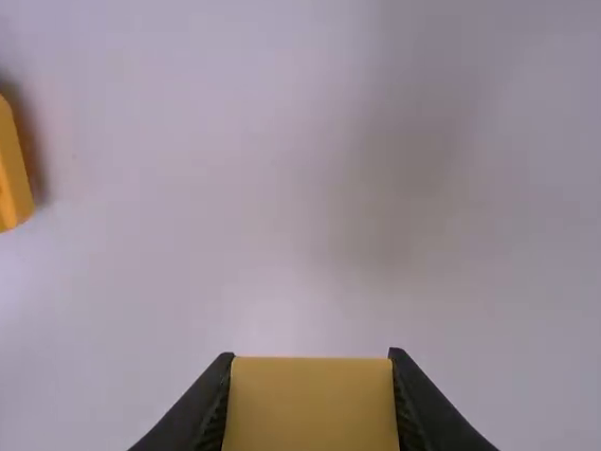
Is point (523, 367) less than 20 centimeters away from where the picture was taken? yes
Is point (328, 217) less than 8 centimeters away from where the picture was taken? no
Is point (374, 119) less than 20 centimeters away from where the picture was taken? yes
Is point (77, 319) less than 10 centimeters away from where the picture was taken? no
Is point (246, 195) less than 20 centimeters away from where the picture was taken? yes
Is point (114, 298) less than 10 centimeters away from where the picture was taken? no
